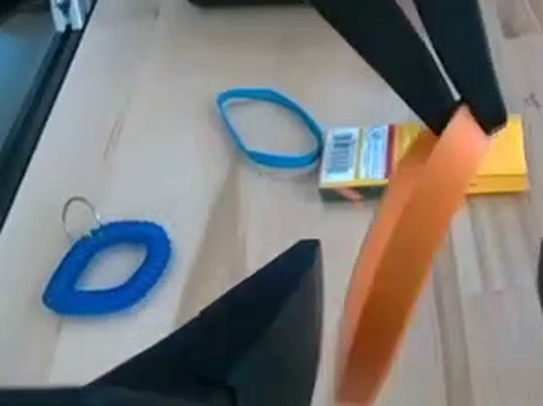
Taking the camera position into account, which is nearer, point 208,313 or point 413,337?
point 208,313

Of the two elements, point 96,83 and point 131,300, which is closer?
point 131,300

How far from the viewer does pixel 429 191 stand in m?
0.081

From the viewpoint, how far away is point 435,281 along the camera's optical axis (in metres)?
0.248

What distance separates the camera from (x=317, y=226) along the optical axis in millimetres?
280

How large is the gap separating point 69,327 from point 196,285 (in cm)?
5.8

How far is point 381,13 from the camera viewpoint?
82 millimetres

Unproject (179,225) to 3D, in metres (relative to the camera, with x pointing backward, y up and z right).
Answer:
(-0.305, -0.010, -0.043)

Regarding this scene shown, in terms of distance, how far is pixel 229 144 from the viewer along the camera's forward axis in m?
0.327

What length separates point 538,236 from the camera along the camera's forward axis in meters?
0.244

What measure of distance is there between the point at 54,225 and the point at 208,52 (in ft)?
0.442

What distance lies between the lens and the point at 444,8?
0.079 m

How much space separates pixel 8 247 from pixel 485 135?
296 millimetres

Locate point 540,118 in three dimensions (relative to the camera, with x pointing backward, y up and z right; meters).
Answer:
(-0.277, 0.042, 0.133)

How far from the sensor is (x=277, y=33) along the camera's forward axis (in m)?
0.370

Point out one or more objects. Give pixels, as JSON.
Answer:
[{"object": "orange band", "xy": [398, 254]}]

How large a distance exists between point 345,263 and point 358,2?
19.2 centimetres

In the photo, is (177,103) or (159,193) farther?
(177,103)
